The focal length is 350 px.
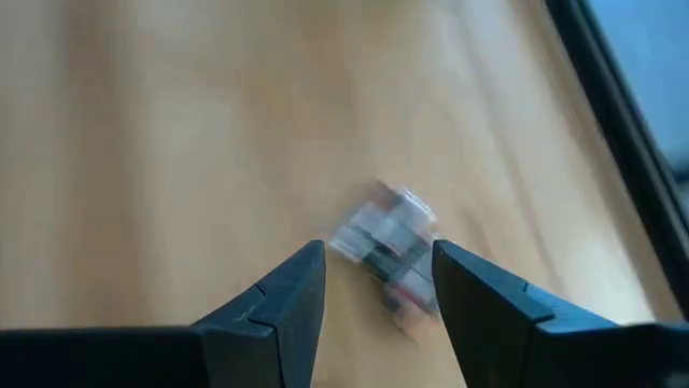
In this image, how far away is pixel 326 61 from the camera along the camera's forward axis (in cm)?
23.2

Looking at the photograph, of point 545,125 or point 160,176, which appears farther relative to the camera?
point 545,125

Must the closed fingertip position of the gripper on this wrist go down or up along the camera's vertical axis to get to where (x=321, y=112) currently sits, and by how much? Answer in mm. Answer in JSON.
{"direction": "up", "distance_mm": 70}

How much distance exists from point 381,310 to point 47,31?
0.798 ft

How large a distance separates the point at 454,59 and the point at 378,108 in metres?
0.078

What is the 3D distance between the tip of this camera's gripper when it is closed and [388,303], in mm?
86

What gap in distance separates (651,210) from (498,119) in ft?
0.419

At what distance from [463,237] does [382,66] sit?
0.128 metres

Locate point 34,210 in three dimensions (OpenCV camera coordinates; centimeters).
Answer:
(-15.4, 0.8, 16.8)

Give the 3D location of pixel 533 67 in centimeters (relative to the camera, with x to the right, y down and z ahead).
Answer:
(14.6, -10.1, 27.6)

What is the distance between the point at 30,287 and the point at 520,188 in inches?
11.08

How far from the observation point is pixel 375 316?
19.3 cm

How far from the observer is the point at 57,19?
0.646 feet

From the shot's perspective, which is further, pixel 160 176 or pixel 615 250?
pixel 615 250

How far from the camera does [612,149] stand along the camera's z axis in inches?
10.44

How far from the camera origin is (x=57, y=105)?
18.4cm

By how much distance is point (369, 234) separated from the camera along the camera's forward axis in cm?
19.5

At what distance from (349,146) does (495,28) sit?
16.7cm

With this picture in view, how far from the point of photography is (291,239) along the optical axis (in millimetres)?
194

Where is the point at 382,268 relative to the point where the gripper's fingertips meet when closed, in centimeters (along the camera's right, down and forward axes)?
(0.7, 2.2, 8.0)

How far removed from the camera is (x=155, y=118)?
0.195 meters

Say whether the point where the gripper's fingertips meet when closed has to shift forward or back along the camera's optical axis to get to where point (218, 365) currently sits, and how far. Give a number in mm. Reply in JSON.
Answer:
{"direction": "back", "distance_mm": 71}

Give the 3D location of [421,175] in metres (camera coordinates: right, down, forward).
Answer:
(0.046, -0.012, 0.225)

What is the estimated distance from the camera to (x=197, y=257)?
180 mm

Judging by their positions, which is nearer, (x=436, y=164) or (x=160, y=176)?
(x=160, y=176)
